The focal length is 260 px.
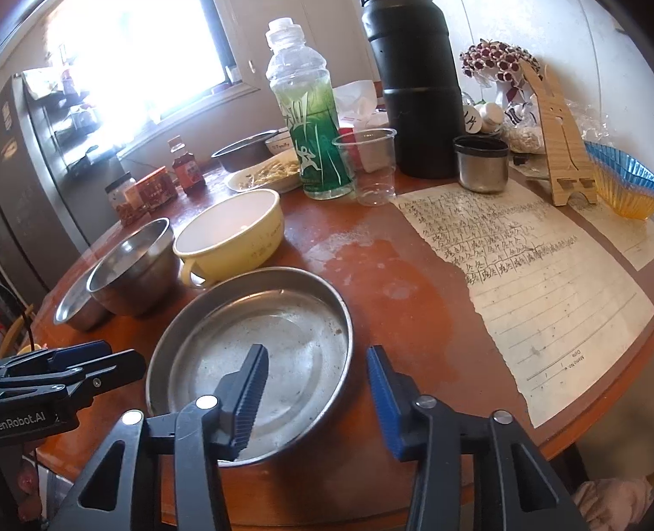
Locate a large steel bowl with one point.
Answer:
(131,269)

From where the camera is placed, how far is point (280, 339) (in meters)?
0.16

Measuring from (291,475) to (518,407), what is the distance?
117mm

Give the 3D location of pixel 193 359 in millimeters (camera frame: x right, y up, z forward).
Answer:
(-95, -66, 163)

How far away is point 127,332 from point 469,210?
37.0 cm

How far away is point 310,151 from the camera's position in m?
0.28

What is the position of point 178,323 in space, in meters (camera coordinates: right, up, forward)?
(-0.111, -0.042, 0.170)

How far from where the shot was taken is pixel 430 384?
0.12m

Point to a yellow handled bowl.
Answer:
(231, 238)

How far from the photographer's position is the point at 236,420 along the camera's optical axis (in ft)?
0.22

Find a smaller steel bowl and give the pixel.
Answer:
(69,303)

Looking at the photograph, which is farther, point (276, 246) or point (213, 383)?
point (276, 246)

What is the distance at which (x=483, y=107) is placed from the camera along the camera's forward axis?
0.31m

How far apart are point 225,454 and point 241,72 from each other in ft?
5.04

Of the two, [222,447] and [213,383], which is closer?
[222,447]

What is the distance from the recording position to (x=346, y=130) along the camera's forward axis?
1.020 ft

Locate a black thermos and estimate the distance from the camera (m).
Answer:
(413, 81), 0.231 m

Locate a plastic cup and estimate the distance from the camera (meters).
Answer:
(368, 165), 0.242 meters

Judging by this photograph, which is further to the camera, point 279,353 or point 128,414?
point 279,353

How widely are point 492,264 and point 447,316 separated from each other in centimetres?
6.4

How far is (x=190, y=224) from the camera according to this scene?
0.25 meters

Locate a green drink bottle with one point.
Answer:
(311, 118)

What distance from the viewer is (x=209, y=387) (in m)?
0.14
